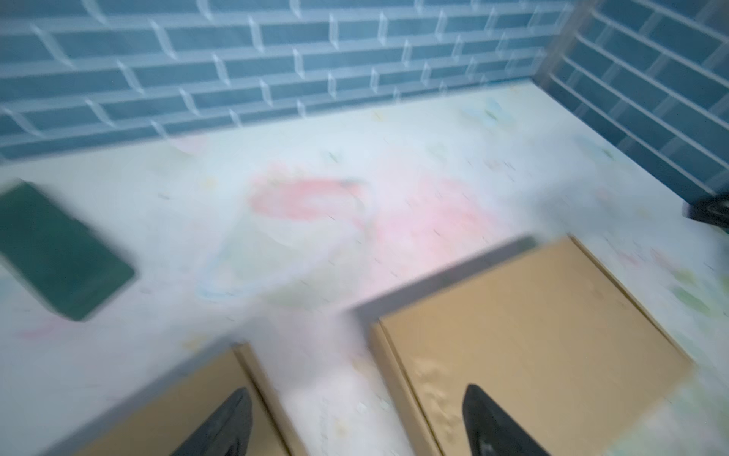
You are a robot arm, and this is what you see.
how far away is the dark green flat block near (59, 253) from the camera in this shot
=> 26.8 centimeters
What's the z-distance of the spot at (120, 86) from the camera?
=> 38.2 centimeters
For this image, is the camera closer to the spot at (99, 227) or not, when compared with the spot at (220, 135)?
=> yes
Estimate, in the real 3D scene, the distance from the spot at (260, 331) to the dark green flat block near (59, 253).
=> 22.3 centimeters
Which one is closer to the lens, the spot at (349, 189) or the spot at (191, 320), in this image?
=> the spot at (191, 320)
At what distance from the camera does the spot at (158, 162) appear?
=> 38.2 centimeters
